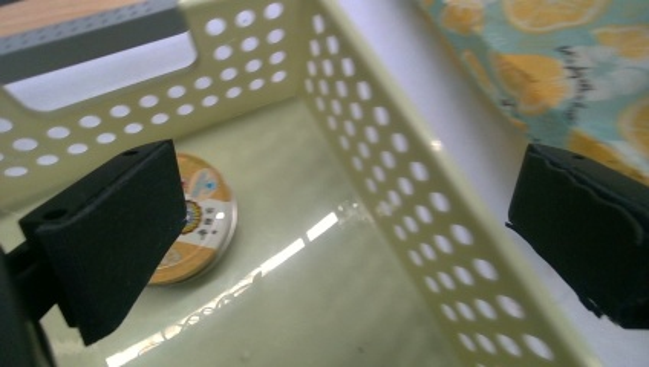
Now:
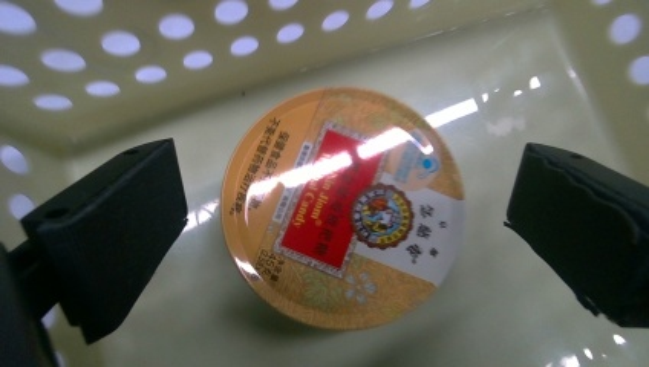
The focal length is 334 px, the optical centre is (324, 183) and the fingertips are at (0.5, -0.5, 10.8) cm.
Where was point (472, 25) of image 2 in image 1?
[253, 110]
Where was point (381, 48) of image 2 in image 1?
[200, 128]
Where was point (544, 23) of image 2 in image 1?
[298, 104]
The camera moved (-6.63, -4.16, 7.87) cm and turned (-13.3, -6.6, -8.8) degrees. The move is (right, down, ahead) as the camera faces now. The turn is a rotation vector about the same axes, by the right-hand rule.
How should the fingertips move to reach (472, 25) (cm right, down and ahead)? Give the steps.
Same point in image 1: (253, 110)
Lens distortion: small
With the camera's turn undone = (253, 110) rotated by (13.3, 6.6, 8.8) degrees = (307, 17)
Disparity in x = 307 - 472 = -165 px
Pixels from centre = 307 - 324 = -17 px
Depth = (focal length · move right - pixels from centre · move ahead) / disparity = (334 · (-6.63) - (-17) · 7.87) / (-165) = (-2214.42 - (-133.79)) / (-165) = -2080.63 / (-165) = 12.6 cm
Right of the camera = (x - centre x) · depth / focal length = (472 - 324) · 12.6 / 334 = 5.6 cm
Down from the camera = (y - centre y) · depth / focal length = (25 - 183) · 12.6 / 334 = -6.0 cm
From the fingertips = (right, down, depth) - fingertips = (5.6, -6.0, 12.6) - (0.5, -0.5, 10.8) = (5.1, -5.5, 1.8) cm
Would the fingertips close on that exact spot? no
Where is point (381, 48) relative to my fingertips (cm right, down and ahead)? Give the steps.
Same point in image 1: (200, 128)
Lens distortion: small
With the camera's turn undone = (200, 128) rotated by (13.3, 6.6, 8.8) degrees = (251, 31)
Disparity in x = 251 - 381 = -130 px
Pixels from centre = 251 - 324 = -73 px
Depth = (focal length · move right - pixels from centre · move ahead) / disparity = (334 · (-6.63) - (-73) · 7.87) / (-130) = (-2214.42 - (-574.51)) / (-130) = -1639.91 / (-130) = 12.6 cm
Right of the camera = (x - centre x) · depth / focal length = (381 - 324) · 12.6 / 334 = 2.2 cm
Down from the camera = (y - centre y) · depth / focal length = (48 - 183) · 12.6 / 334 = -5.1 cm
From the fingertips = (right, down, depth) - fingertips = (2.2, -5.1, 12.6) - (0.5, -0.5, 10.8) = (1.7, -4.6, 1.8) cm
Would the fingertips close on that exact spot? no
